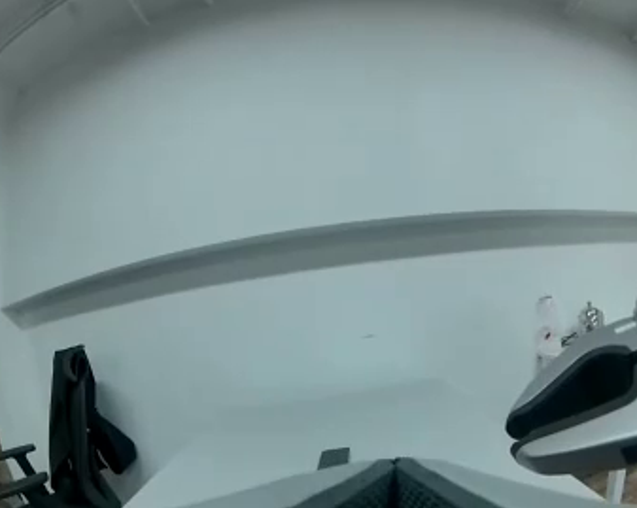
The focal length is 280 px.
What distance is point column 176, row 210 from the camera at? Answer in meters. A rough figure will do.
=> 1.44
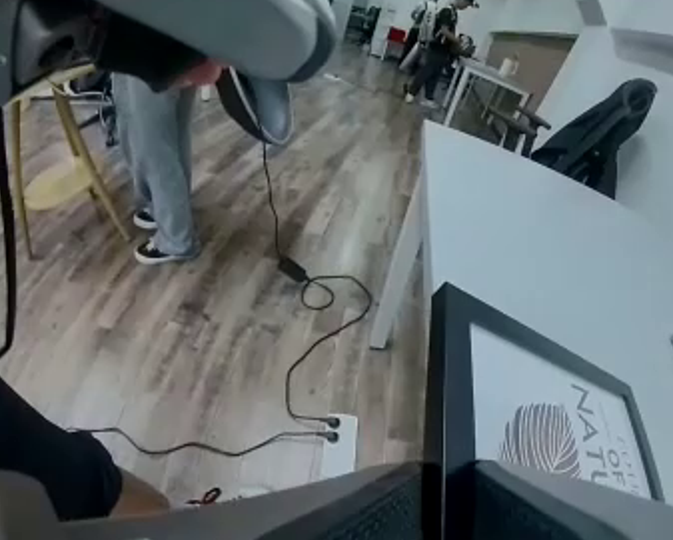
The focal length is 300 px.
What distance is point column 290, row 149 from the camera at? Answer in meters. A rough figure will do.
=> 2.18
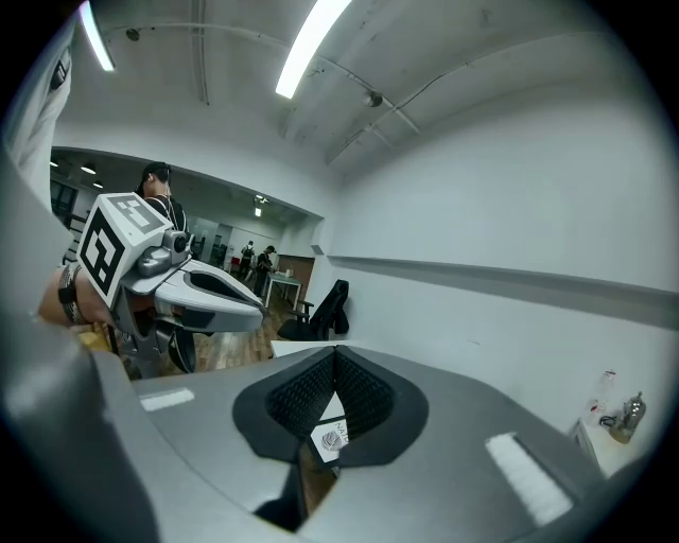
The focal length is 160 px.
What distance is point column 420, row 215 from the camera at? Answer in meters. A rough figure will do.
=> 1.42
